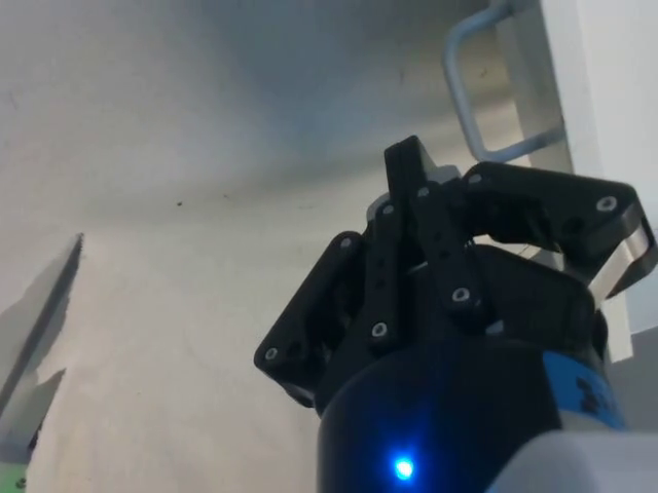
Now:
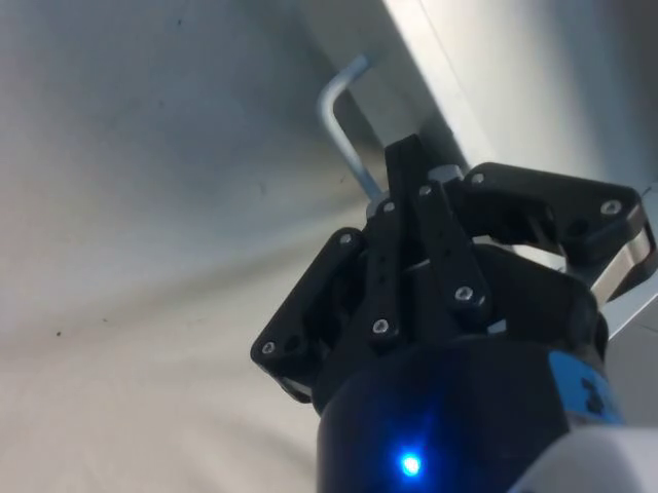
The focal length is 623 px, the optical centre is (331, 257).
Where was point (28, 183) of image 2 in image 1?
[170, 38]
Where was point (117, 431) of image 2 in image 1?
[219, 304]
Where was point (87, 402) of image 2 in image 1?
[196, 273]
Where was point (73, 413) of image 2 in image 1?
[181, 282]
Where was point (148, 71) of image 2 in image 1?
out of view
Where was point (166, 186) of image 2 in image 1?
[307, 59]
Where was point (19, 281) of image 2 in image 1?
[147, 145]
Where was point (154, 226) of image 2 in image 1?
[288, 102]
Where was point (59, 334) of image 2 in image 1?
[179, 204]
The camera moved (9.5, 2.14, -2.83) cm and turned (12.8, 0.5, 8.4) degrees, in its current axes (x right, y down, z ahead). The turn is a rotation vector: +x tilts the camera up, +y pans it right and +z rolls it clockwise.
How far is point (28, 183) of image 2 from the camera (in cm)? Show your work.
In image 1: (170, 38)
Lens distortion: small
Without the rotation = (170, 38) rotated by (-12.8, -0.5, -8.4) degrees = (153, 209)
Disparity in x = 153 - 28 = 125 px
Pixels from centre = 153 - 331 = -178 px
Depth = (focal length × move right - pixels from centre × move ahead) / disparity = (623 × 9.5 - (-178) × (-2.83)) / 125 = (5918.5 - 503.74) / 125 = 5414.76 / 125 = 43.3 cm
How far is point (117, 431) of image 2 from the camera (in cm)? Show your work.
In image 1: (219, 304)
Lens distortion: small
Without the rotation = (219, 304) rotated by (-12.8, -0.5, -8.4) degrees = (227, 466)
Disparity in x = 227 - 117 = 110 px
Pixels from centre = 227 - 331 = -104 px
Depth = (focal length × move right - pixels from centre × move ahead) / disparity = (623 × 9.5 - (-104) × (-2.83)) / 110 = (5918.5 - 294.32) / 110 = 5624.18 / 110 = 51.1 cm
